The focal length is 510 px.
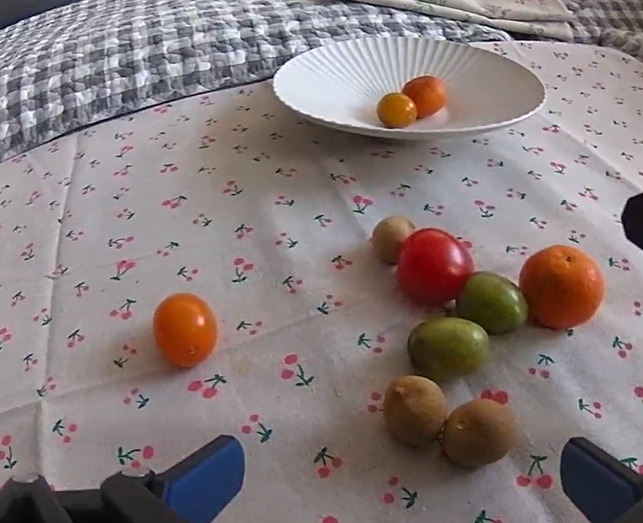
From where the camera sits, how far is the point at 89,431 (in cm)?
20.9

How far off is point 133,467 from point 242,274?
0.122 meters

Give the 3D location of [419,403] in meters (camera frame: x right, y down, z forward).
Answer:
(0.037, 0.055, 0.187)

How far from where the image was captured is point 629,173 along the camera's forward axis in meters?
0.336

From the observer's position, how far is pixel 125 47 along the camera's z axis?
46.6 cm

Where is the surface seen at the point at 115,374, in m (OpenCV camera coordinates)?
(-0.104, 0.052, 0.234)

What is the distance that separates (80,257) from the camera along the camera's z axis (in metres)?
0.305

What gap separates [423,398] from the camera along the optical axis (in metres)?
0.189

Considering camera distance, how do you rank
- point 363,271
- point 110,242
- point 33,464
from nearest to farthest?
point 33,464, point 363,271, point 110,242

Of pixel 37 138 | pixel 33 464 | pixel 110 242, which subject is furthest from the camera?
pixel 37 138

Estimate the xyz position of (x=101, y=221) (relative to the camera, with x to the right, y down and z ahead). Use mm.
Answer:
(-155, -31, 333)

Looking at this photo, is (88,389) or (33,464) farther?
(88,389)

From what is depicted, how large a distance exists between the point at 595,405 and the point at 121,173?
362mm

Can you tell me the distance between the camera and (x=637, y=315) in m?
0.232

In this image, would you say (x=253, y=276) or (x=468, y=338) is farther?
(x=253, y=276)

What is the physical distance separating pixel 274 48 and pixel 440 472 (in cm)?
42.9

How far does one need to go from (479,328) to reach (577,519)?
0.091m

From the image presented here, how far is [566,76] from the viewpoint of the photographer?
1.549 ft

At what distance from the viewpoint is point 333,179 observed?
33.8cm

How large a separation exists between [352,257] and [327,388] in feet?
0.284

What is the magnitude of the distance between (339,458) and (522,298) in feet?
0.368

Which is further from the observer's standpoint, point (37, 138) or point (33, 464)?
point (37, 138)

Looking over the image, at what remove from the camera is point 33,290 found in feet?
0.939
